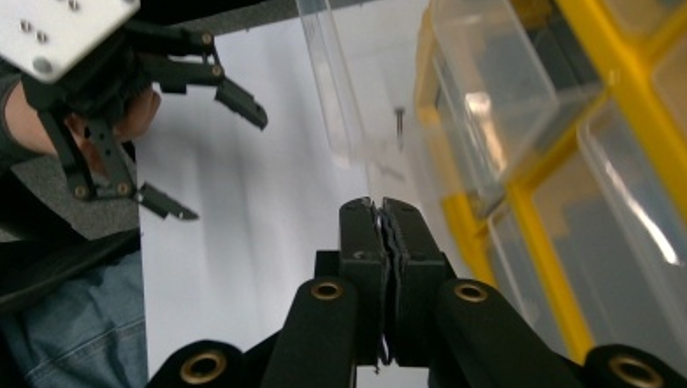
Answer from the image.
- The surface at [297, 204] is how far from the camera?
- 35.3 centimeters
- what is distance of the surface at [2, 348] to the camera
- 34.2 centimeters
- Between the surface at [297, 204] and the surface at [44, 32], how far is it?
- 22.0 centimeters
